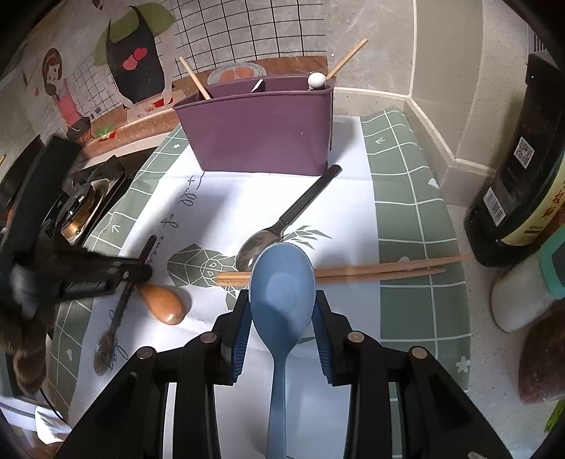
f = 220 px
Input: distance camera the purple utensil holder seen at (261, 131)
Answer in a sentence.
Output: Relative to the camera, the purple utensil holder seen at (261, 131) sits at a depth of 21 cm.
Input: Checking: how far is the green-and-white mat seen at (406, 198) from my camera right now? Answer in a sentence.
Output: The green-and-white mat seen at (406, 198) sits 21 cm from the camera.
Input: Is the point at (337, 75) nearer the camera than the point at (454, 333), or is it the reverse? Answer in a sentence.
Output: Of the point at (337, 75) and the point at (454, 333), the one in front from the camera's view is the point at (454, 333).
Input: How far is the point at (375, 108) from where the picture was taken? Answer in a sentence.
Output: From the lens, the point at (375, 108) is about 30 cm away.
